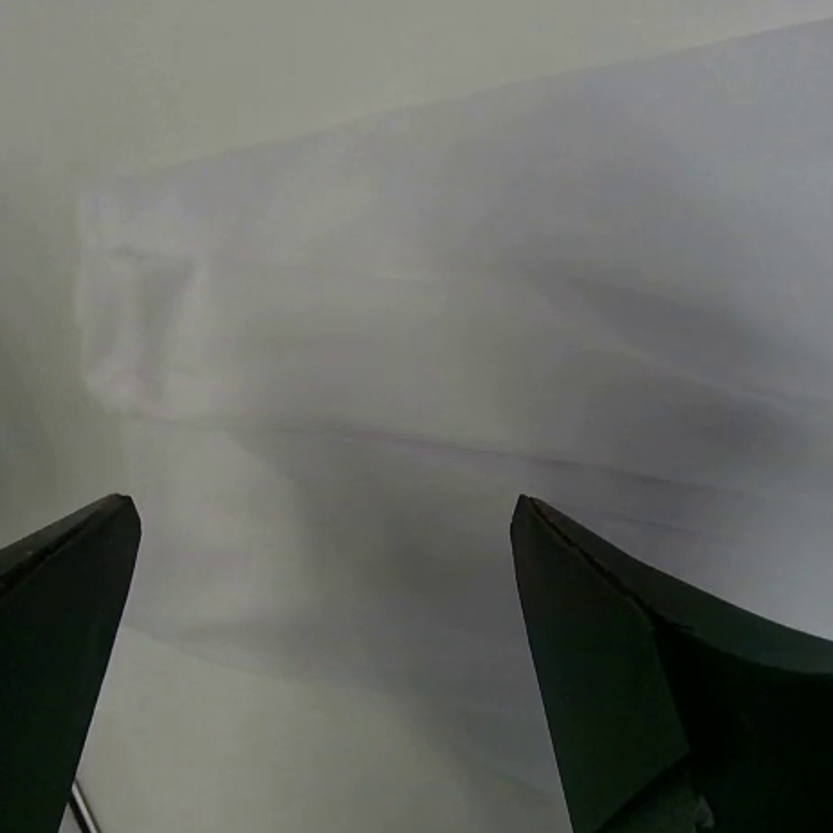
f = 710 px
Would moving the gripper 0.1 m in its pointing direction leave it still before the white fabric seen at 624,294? No.
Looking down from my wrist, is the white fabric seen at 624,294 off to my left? No.
